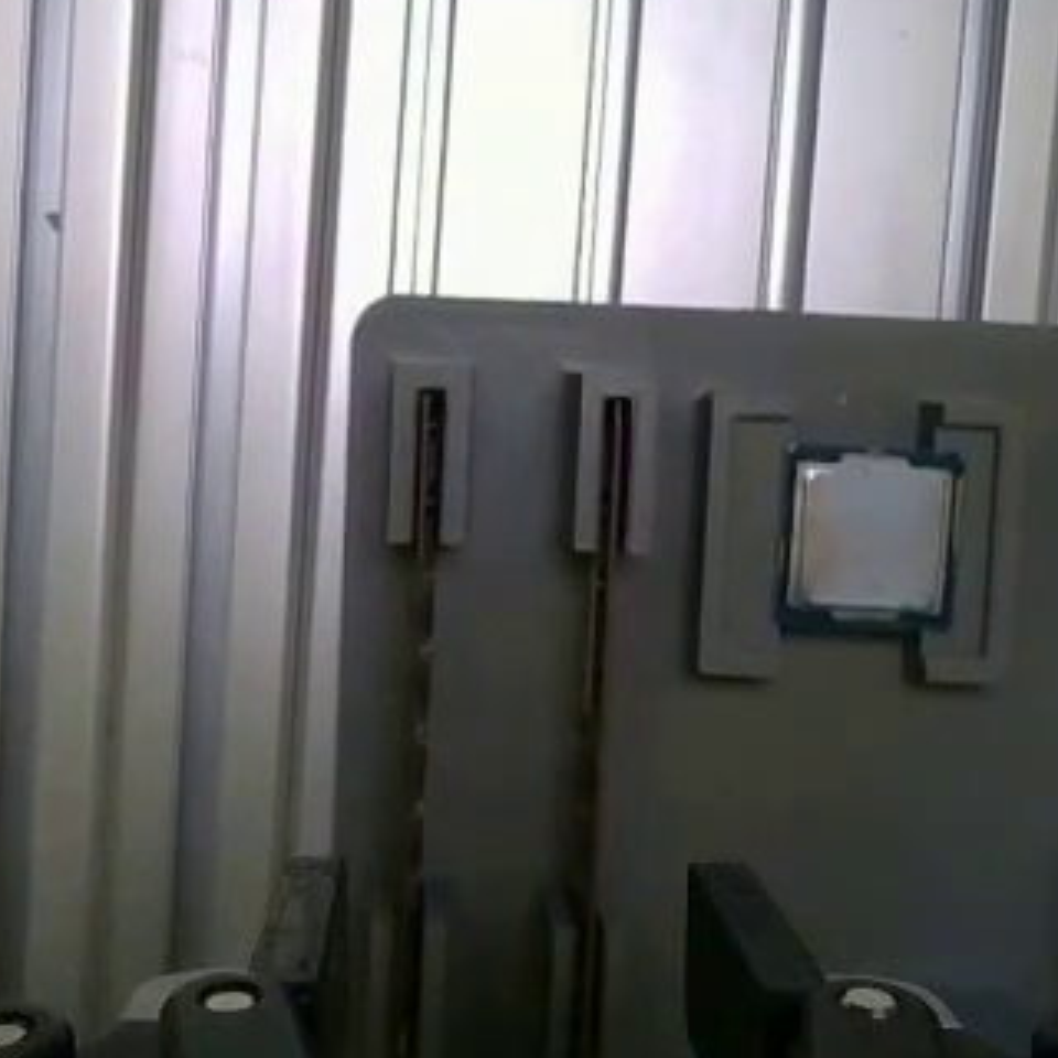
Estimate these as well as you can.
For my lab report, what is the width of the square silver processor at x=867, y=510?
Answer:
33 mm.
what is distance of the square silver processor at x=867, y=510 to the camera
Answer:
261 mm.
